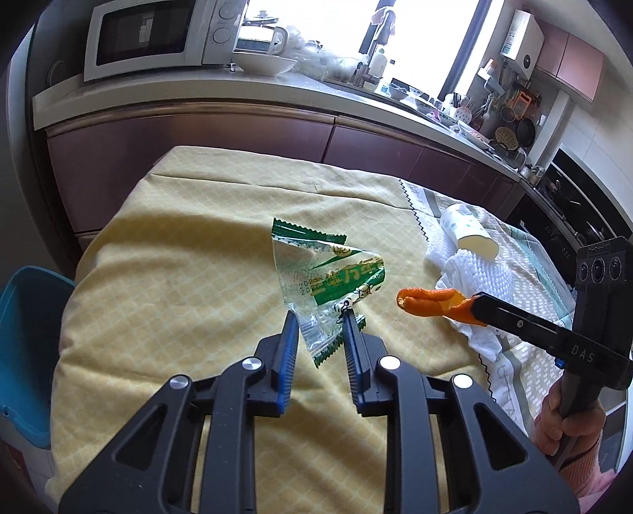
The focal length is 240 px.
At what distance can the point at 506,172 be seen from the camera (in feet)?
3.186

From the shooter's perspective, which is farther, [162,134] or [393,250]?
[162,134]

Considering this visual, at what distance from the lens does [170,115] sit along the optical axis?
1.179 feet

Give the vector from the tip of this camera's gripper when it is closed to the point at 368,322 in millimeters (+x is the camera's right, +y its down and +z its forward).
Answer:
(39, 18, 53)

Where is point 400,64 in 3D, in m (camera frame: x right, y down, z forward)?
(0.469, -1.101, 1.026)

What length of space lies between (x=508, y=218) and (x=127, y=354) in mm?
1783

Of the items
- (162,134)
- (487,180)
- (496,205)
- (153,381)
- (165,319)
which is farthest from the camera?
(496,205)

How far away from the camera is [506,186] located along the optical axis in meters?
1.107

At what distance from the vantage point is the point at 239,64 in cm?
45.8

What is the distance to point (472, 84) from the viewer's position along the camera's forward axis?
41.68 inches

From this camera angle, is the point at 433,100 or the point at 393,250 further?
the point at 433,100

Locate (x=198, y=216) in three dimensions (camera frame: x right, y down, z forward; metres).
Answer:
(-0.105, -0.035, 0.193)

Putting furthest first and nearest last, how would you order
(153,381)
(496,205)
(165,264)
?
(496,205) > (165,264) > (153,381)

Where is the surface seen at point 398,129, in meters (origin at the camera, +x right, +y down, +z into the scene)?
(0.224, -0.357, 0.599)

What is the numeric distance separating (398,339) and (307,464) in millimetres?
120

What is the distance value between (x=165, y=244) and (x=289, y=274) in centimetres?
13.0

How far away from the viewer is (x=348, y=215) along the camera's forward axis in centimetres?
28.3

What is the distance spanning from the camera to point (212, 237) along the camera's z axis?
0.630 ft

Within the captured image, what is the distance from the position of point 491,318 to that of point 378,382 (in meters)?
0.118

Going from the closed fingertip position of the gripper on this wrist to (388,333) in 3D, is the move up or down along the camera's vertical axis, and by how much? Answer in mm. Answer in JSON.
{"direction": "down", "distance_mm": 28}

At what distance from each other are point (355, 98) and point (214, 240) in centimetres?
55.8

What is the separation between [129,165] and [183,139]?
14.2 cm

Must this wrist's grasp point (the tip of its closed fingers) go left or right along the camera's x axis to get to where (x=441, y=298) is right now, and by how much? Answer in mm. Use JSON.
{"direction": "right", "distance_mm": 86}

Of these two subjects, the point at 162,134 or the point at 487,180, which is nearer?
the point at 162,134

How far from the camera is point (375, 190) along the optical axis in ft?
1.110

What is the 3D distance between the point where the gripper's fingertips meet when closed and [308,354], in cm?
3.8

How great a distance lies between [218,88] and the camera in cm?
36.4
